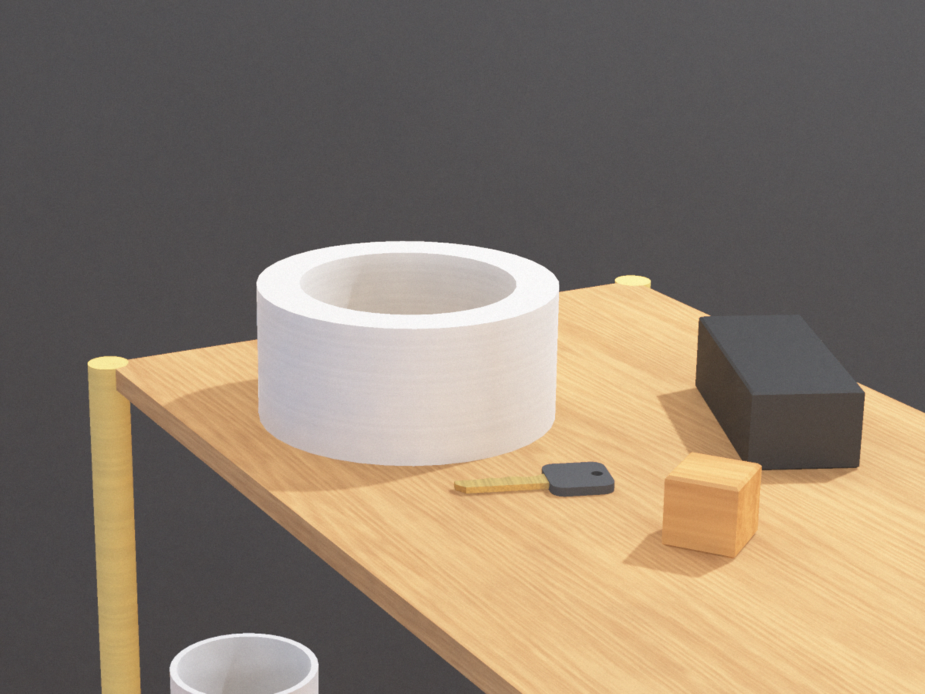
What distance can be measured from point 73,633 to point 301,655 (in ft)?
1.427

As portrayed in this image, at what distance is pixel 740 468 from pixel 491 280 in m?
0.154

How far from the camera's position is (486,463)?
71.0cm

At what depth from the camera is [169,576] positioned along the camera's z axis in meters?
1.355

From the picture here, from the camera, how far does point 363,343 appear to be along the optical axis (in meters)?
0.695

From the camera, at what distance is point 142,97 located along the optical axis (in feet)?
4.124

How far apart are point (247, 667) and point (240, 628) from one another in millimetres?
385

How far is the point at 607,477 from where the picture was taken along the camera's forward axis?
2.267 ft

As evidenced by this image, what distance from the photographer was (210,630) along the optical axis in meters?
1.368

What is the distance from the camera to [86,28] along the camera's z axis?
1243 mm

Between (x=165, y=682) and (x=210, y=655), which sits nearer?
(x=210, y=655)

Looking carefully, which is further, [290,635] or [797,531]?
[290,635]

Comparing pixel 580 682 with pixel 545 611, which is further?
pixel 545 611

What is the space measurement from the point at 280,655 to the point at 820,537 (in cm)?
38.9

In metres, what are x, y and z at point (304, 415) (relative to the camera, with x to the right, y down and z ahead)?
(-0.053, 0.023, 0.714)

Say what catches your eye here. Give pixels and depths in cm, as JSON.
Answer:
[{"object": "key", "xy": [549, 480], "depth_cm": 68.8}]

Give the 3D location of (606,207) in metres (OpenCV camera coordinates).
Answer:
(0.087, -0.084, 1.284)

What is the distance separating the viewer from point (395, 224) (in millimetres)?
1285
